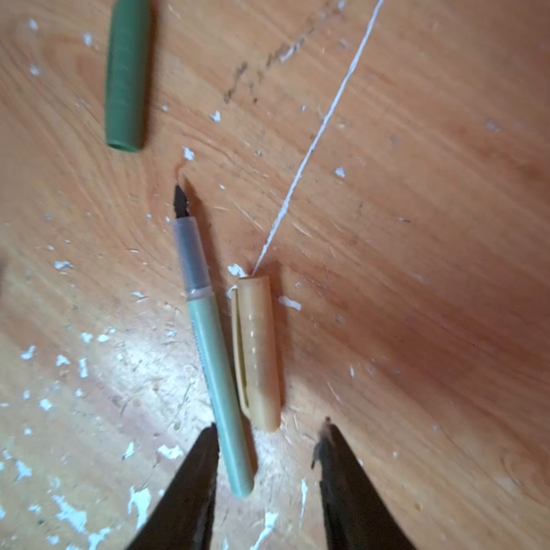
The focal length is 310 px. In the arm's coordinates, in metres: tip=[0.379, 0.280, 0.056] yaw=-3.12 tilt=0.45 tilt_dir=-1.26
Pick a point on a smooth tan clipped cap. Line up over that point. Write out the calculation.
Smooth tan clipped cap: at (258, 352)
Where the gripper would land: (282, 397)
Error right in the picture ~ -0.010 m
Error up in the picture ~ 0.018 m
Picture right, in the arm's axes = (cos(yaw), sin(yaw)) = (cos(-3.12), sin(-3.12)) = (-1.000, -0.022)
Picture up, in the arm's axes = (-sin(yaw), cos(yaw)) = (0.022, -1.000)
Move = error right * picture right + error up * picture up = -0.010 * (-1.000, -0.022) + 0.018 * (0.022, -1.000) = (0.010, -0.018) m
Goal = tip + move = (0.379, 0.280) + (0.010, -0.018) = (0.389, 0.262) m
Distance to move = sqrt(0.010**2 + (-0.018)**2) = 0.021 m
Lined up before moving (within 0.02 m)? 0.021 >= 0.02, so no
